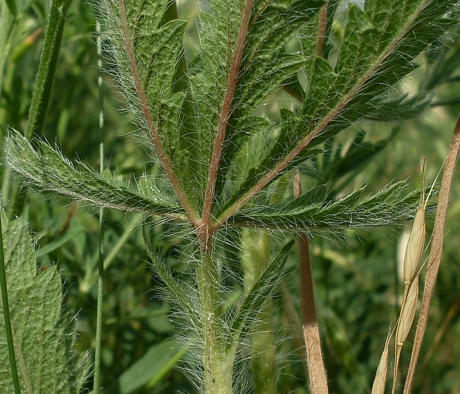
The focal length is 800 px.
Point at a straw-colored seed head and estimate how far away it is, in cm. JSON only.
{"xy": [414, 246], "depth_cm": 13.2}
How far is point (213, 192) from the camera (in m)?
0.13
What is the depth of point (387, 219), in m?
0.13
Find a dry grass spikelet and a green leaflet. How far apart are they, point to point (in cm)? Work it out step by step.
Dry grass spikelet: at (407, 313), depth ≈ 13.2 cm
Green leaflet: at (334, 210), depth ≈ 12.8 cm
Difference in the image plane ≈ 2.1 cm
Depth difference = 13.2 − 12.8 = 0.4 cm
Straight-line distance = √(difference in the image plane² + depth difference²) = √(2.1² + 0.4²) = 2.1 cm
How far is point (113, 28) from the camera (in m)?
0.13
